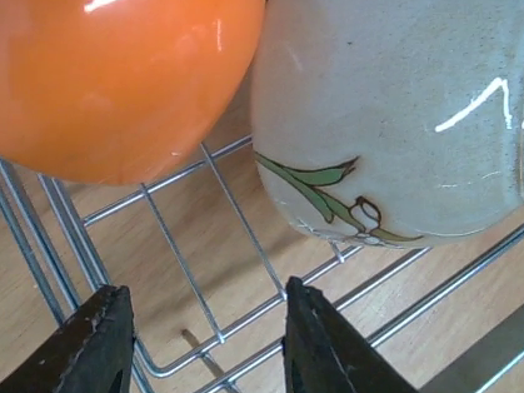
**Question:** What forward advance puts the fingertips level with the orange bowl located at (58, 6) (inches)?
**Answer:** roughly 1.0 inches

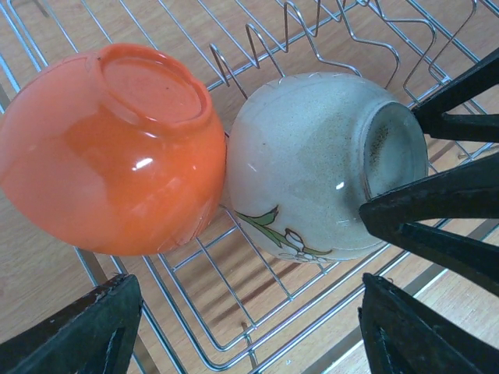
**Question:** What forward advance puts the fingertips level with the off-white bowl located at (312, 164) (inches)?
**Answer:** roughly 2.1 inches

